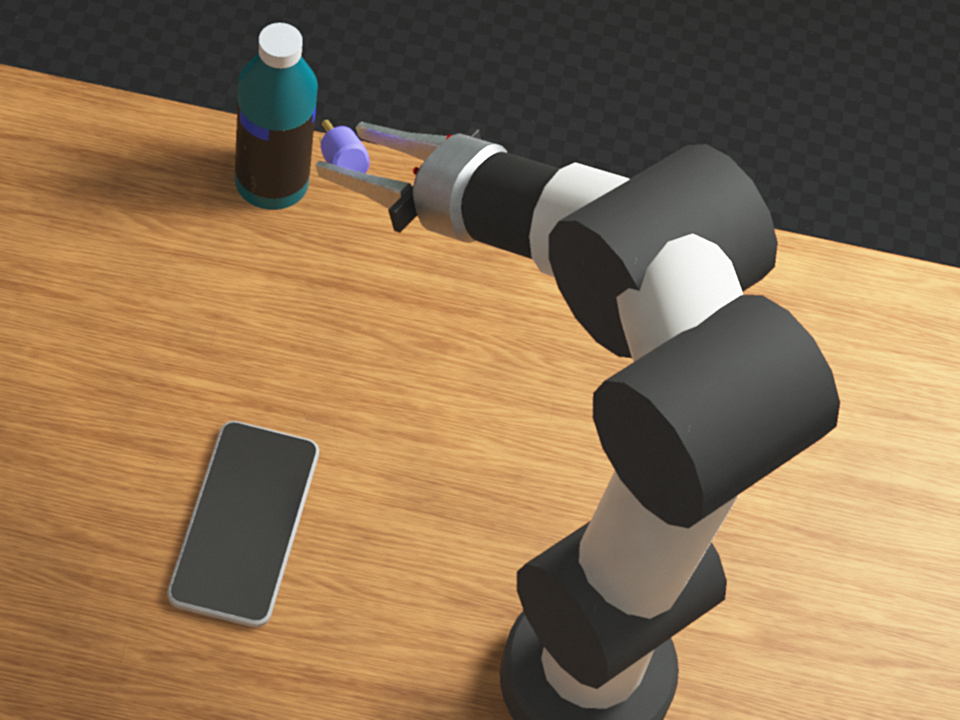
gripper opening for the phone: 0.07 metres
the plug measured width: 0.03 metres
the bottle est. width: 0.06 metres
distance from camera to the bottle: 1.67 metres
